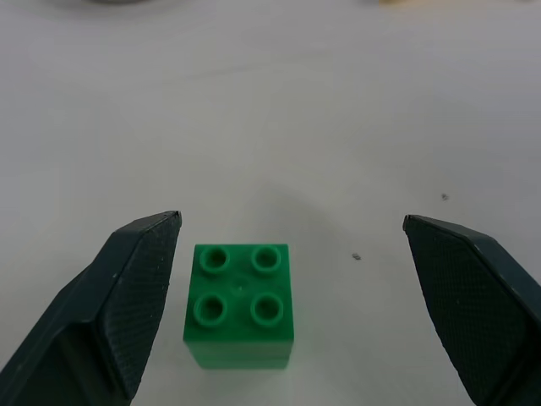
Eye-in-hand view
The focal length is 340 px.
### what's the real distance the green cube at (241, 302) to the spot at pixel (504, 271)
In cm, please.
6.8 cm

### From the camera's viewpoint, is the spot at pixel (459, 358) closer in than the green cube at (241, 302)?
Yes

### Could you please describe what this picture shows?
A green toy brick with four round studs sits on a pale surface between the two dark fingers of a gripper.

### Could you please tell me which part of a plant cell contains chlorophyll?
Chlorophyll is found in the chloroplasts.

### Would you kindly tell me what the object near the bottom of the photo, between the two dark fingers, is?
It is a green toy building brick.

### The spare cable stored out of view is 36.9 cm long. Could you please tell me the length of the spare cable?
36.9 cm

